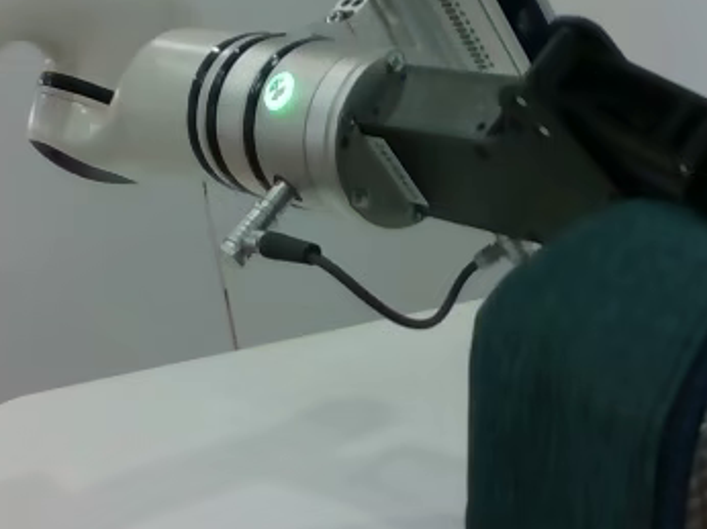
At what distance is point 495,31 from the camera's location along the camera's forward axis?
1.473ft

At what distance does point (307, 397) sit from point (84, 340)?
692 millimetres

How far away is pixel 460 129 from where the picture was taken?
34.9 cm

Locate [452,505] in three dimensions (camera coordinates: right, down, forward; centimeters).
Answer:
(4.5, 10.9, 56.1)

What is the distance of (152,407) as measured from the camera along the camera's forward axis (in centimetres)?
72.7

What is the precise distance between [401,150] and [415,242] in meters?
1.001

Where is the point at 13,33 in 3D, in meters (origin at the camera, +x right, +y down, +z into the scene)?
(-0.132, -0.089, 0.482)

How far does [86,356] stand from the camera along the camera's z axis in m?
1.361

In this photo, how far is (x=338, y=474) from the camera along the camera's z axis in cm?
60.6

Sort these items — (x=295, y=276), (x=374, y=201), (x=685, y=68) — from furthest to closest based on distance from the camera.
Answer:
(x=295, y=276) → (x=685, y=68) → (x=374, y=201)

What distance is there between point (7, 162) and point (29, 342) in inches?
7.81

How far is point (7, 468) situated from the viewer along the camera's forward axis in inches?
25.88

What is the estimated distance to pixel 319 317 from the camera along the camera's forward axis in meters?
1.393

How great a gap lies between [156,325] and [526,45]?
970mm

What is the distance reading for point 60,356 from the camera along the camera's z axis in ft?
4.444

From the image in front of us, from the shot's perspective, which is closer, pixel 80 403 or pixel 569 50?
pixel 569 50

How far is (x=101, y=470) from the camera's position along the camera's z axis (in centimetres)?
64.3

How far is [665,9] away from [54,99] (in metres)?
0.592

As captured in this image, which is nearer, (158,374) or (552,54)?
(552,54)

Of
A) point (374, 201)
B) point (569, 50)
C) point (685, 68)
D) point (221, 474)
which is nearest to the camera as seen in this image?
point (569, 50)

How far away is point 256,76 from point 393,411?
0.988ft

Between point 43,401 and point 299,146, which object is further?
point 43,401

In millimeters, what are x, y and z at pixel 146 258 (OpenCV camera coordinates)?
(-226, -7, 1344)
